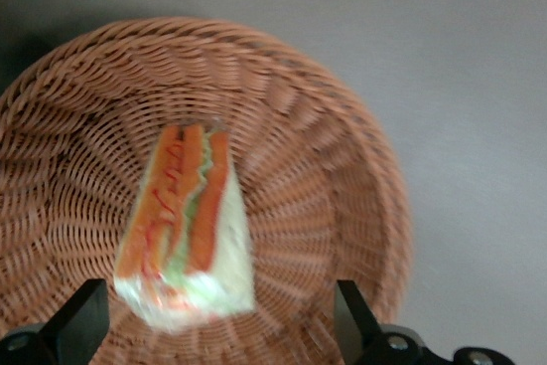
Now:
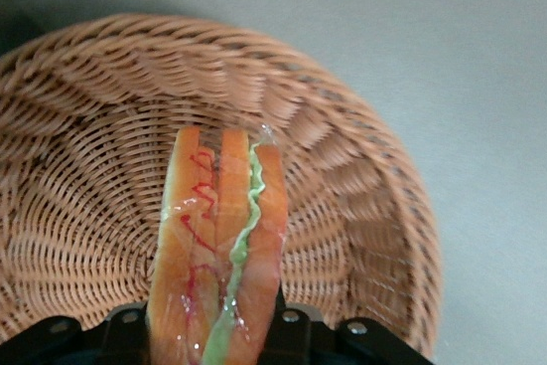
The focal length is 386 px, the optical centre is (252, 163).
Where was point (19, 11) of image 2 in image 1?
[29, 33]
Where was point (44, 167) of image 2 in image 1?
[67, 160]
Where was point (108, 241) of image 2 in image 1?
[129, 214]
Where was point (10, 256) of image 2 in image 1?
[50, 239]
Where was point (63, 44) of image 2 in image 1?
[70, 53]
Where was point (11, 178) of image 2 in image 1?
[42, 173]
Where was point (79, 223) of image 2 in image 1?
[103, 203]
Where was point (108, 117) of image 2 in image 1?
[115, 111]
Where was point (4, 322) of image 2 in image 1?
[53, 295]
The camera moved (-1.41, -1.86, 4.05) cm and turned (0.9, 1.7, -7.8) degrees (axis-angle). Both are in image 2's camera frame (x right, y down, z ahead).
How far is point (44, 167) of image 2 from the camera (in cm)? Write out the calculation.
In image 1: (67, 160)
Lens distortion: small
Without the rotation = (67, 160) rotated by (-0.9, -1.7, 7.8) degrees = (55, 140)
Shift in y = 140 - 167 = -27 px
Pixels from centre = 140 - 163 = -23 px
Depth = (focal length * move down - pixels from centre * move ahead) / shift = (386 * (-1.86) - (-23) * 4.05) / (-27) = (-717.96 - (-93.15)) / (-27) = -624.81 / (-27) = 23.1 cm
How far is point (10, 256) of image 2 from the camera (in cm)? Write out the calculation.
In image 1: (50, 239)
Lens distortion: small
Without the rotation = (50, 239) rotated by (-0.9, -1.7, 7.8) degrees = (26, 217)
Shift in y = 217 - 256 = -39 px
Pixels from centre = 217 - 163 = 54 px
Depth = (focal length * move down - pixels from centre * move ahead) / shift = (386 * (-1.86) - 54 * 4.05) / (-39) = (-717.96 - 218.7) / (-39) = -936.66 / (-39) = 24.0 cm
